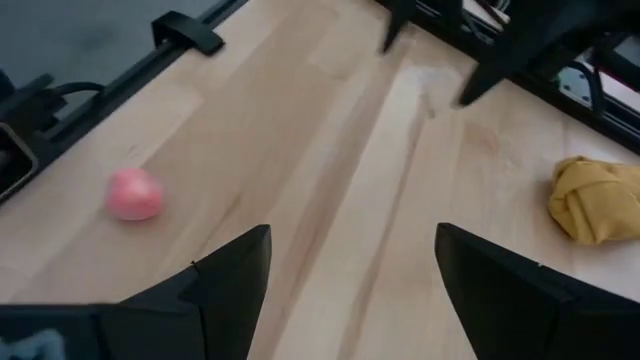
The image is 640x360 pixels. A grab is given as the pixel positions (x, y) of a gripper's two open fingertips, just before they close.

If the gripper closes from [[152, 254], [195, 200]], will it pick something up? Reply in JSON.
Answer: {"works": false, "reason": "misses"}

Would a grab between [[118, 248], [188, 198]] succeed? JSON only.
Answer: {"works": false, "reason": "slips"}

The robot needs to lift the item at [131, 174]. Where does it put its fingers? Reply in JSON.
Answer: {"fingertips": [[91, 215], [178, 189]]}

